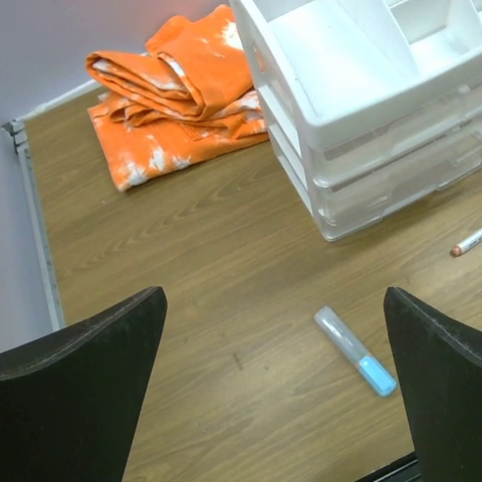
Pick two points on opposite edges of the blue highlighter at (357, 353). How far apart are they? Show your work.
Physical size ≈ 11.6 cm
Endpoints: (320, 310), (391, 392)
Size in pixels = sqrt((391 - 320)^2 + (392 - 310)^2) = 108 px
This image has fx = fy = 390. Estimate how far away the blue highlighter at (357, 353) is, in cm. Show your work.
Distance from the camera = focal length * physical size / size in pixels = 390 * 11.6 / 108 = 41.9 cm
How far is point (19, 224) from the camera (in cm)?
60.2
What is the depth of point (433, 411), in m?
0.101
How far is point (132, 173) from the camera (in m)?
0.562
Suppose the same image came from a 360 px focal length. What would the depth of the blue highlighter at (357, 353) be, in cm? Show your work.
Distance from the camera = focal length * physical size / size in pixels = 360 * 11.6 / 108 = 38.7 cm
